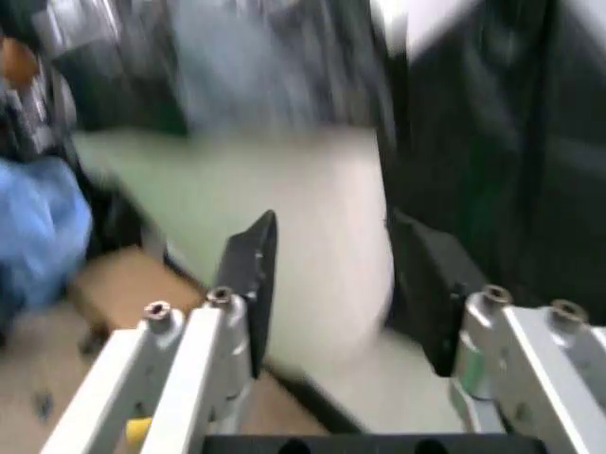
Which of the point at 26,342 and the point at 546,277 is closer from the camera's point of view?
the point at 546,277

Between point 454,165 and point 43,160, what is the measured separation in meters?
0.826

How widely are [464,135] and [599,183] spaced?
5.04 inches

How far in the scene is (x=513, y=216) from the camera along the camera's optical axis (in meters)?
0.322

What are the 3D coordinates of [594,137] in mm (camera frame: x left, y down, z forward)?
(-264, -62, 271)

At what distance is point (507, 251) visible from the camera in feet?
1.069

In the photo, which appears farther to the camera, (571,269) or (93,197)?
(93,197)

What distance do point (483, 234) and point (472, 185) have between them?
0.044 meters

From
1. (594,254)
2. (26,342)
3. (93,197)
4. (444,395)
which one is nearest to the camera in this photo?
(594,254)

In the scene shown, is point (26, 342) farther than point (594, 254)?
Yes

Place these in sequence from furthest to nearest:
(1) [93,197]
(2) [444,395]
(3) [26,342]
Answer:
(1) [93,197] > (3) [26,342] > (2) [444,395]

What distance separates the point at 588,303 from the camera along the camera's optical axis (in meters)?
0.274

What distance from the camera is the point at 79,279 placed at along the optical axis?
0.707 m

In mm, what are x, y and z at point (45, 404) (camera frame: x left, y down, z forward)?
(416, 215, 500)

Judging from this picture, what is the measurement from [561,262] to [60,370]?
2.486 ft

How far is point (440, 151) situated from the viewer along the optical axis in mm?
375

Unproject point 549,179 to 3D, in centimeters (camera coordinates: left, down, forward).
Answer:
(-24.8, -3.7, 29.9)

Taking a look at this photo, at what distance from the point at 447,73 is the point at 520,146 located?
10.2 cm

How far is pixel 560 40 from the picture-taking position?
298mm

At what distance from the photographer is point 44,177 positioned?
652mm

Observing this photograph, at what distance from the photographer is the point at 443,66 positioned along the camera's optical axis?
364 mm

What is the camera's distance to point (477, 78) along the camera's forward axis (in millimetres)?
349

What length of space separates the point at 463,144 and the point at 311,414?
0.444 meters
